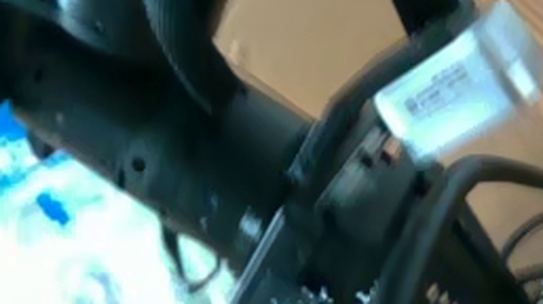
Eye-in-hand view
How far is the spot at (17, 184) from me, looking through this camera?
110.6 centimetres.
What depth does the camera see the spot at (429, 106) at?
18.2 centimetres.
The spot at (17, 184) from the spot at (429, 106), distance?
102.0 centimetres.
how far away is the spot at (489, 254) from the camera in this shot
22.2 centimetres.
